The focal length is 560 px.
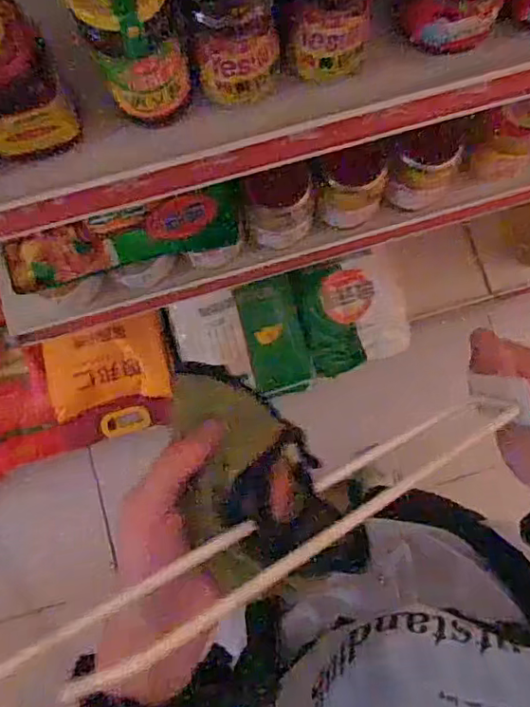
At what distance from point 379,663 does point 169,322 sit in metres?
0.958

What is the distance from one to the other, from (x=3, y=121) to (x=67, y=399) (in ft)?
2.884

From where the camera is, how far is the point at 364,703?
311 mm

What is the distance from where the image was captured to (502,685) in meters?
0.329

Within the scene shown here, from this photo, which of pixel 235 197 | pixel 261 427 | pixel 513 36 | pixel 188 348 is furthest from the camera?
pixel 188 348

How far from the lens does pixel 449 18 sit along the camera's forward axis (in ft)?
1.419

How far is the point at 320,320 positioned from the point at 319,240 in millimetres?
447

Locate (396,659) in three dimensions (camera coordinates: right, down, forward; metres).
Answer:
(0.076, 0.174, 0.318)

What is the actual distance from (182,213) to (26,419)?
84.5cm

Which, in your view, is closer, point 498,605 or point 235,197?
point 498,605

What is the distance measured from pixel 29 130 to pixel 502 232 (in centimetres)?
111.0

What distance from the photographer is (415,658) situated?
0.322 m

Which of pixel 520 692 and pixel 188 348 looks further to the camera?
pixel 188 348

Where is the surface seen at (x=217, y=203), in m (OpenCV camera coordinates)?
(-0.053, -0.171, 0.642)

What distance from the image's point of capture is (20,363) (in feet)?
4.055

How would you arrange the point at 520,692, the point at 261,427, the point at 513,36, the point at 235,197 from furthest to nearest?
the point at 235,197, the point at 513,36, the point at 520,692, the point at 261,427

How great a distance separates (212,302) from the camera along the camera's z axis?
1.148 m

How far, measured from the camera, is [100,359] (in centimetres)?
119.5

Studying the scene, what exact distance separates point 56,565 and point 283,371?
2.355ft

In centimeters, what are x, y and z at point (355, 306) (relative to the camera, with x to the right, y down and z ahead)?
(19.8, -10.4, 121.5)

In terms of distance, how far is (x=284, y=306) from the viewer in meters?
1.180

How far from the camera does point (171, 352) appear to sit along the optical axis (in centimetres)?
122.8

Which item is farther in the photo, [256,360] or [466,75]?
[256,360]
